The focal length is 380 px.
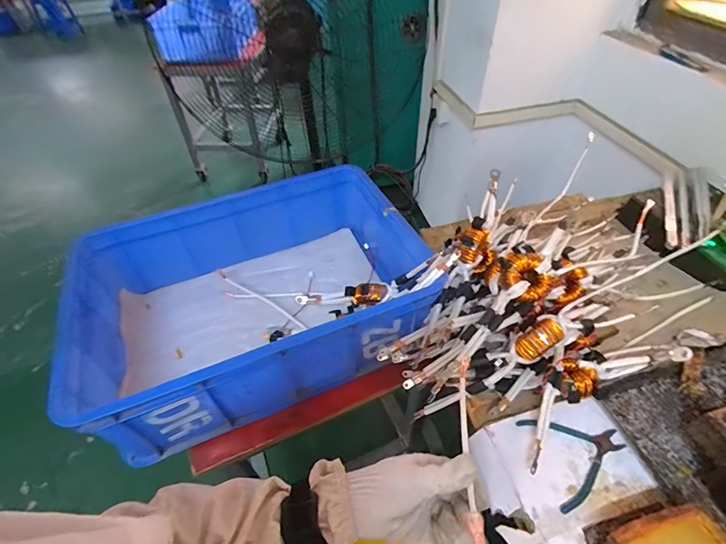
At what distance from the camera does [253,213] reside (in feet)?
2.833

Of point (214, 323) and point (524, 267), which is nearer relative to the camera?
point (524, 267)

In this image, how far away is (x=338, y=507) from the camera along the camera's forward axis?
13.88 inches

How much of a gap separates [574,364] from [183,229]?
0.792 metres

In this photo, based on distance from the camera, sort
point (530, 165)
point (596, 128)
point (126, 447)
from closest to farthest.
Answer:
1. point (126, 447)
2. point (596, 128)
3. point (530, 165)

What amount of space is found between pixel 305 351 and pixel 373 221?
1.280ft

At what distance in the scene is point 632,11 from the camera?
1.173m

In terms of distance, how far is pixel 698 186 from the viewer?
937 millimetres

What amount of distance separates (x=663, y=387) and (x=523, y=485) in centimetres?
30.6

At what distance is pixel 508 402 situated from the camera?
2.037ft

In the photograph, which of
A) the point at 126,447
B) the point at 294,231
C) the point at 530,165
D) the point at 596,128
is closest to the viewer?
the point at 126,447

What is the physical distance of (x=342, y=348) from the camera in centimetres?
66.6

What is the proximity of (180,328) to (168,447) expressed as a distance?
0.825 feet

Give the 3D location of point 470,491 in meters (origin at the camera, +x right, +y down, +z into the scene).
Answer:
(0.101, 0.207, 0.360)

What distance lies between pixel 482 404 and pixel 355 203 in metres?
0.544

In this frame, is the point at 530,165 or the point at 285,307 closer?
the point at 285,307

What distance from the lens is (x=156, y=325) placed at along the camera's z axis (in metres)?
0.804

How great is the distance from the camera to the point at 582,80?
50.56 inches

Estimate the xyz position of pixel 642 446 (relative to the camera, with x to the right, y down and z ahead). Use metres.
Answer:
(0.416, 0.260, 0.568)

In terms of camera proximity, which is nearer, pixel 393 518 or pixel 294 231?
pixel 393 518

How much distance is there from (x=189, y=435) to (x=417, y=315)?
0.439 m

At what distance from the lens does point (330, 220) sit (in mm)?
970

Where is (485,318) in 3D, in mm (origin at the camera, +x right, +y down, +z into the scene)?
(195, 74, 607)
